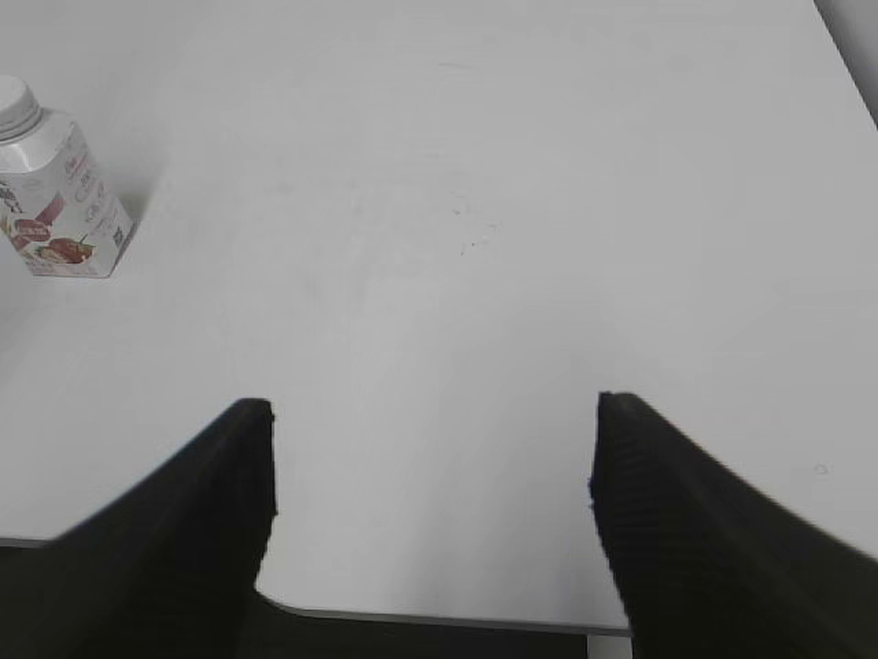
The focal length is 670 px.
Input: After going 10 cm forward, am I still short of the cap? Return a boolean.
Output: true
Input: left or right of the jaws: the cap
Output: left
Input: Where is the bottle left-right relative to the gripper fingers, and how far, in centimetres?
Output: left 21.6 cm
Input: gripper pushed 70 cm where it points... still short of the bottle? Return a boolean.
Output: false
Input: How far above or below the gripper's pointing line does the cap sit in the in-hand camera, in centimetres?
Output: up 1.7 cm
